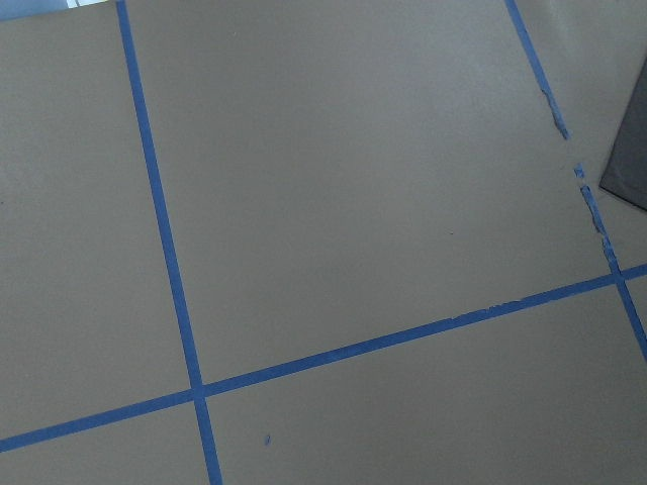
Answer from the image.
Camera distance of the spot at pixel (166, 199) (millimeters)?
Depth: 441 millimeters.

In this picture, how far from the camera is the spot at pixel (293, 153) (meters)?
The camera is 0.458 meters from the spot at pixel (293, 153).

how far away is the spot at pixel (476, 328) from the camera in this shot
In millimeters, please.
I'd estimate 432 millimeters.

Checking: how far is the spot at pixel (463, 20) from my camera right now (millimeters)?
I'd say 500 millimeters.

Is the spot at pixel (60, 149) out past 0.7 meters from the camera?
nope

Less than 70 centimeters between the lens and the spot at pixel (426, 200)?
yep

